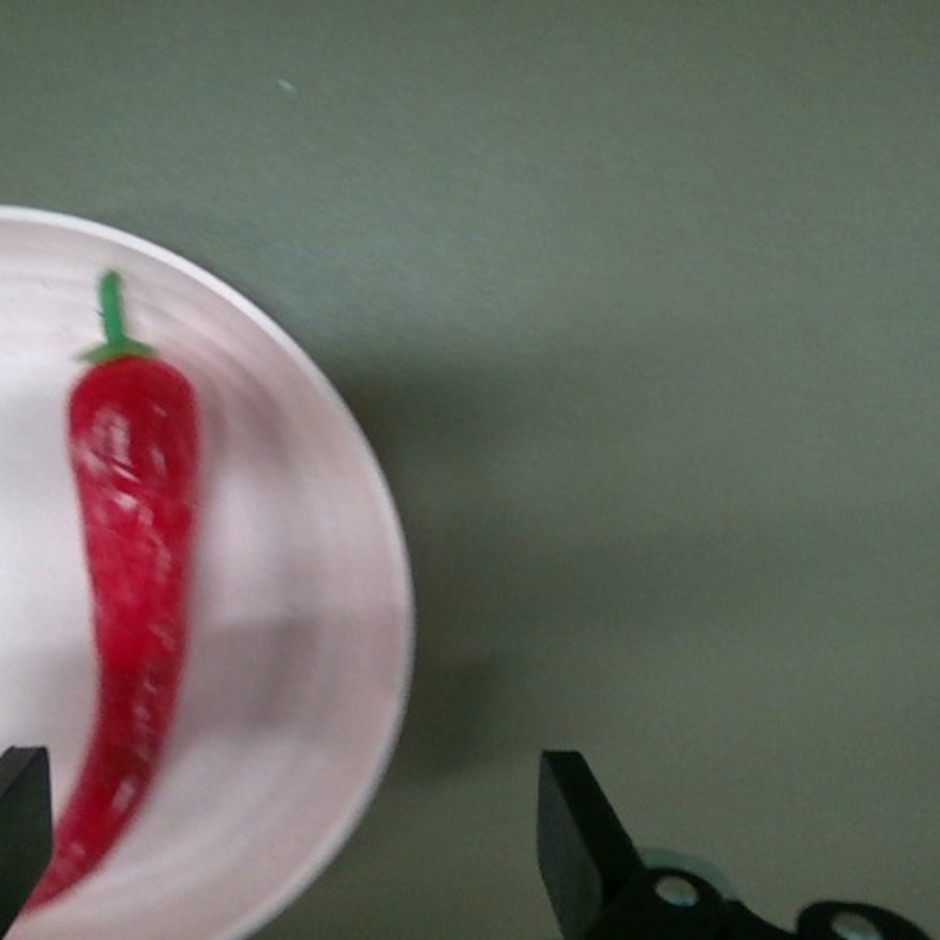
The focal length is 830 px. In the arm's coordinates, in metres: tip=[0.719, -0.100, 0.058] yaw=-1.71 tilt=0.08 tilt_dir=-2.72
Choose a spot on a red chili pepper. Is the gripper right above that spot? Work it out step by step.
Red chili pepper: at (133, 571)
Spot straight below the gripper: (302, 653)
Offset right in the picture ≈ -0.038 m
Offset up in the picture ≈ 0.032 m
Picture right, in the arm's axes = (cos(yaw), sin(yaw)) = (cos(-1.71), sin(-1.71)) = (-0.139, -0.990)
Picture up, in the arm's axes = (-sin(yaw), cos(yaw)) = (0.990, -0.139)
Move = offset right × picture right + offset up × picture up = -0.038 × (-0.139, -0.990) + 0.032 × (0.990, -0.139) = (0.037, 0.033) m
Goal = tip + move = (0.719, -0.100) + (0.037, 0.033) = (0.756, -0.067) m
Length of the move = √(0.037² + 0.033²) = 0.050 m
Lined up (within 0.02 m)? 0.050 ≥ 0.02, so no
